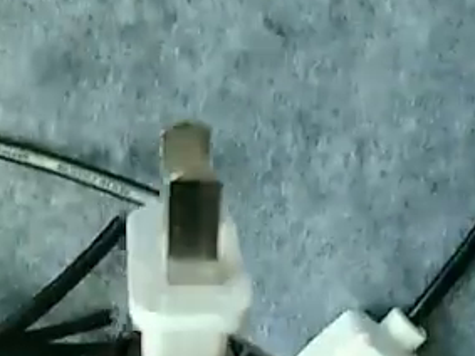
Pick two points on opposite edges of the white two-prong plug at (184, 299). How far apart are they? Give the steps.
Actual size ≈ 1.6 cm
Opposite edges: (128, 302), (248, 296)
Size in the image = √((248 − 128)² + (302 − 296)²) = 120 px
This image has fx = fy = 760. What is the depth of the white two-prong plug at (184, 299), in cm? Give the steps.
Distance from the camera = focal length × actual size ÷ size in the image = 760 × 1.6 ÷ 120 = 10.1 cm
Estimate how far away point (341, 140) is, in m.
0.192
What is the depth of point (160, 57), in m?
0.186
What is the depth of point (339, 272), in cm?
20.7
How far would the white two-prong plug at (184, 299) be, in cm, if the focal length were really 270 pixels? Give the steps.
Distance from the camera = focal length × actual size ÷ size in the image = 270 × 1.6 ÷ 120 = 3.6 cm
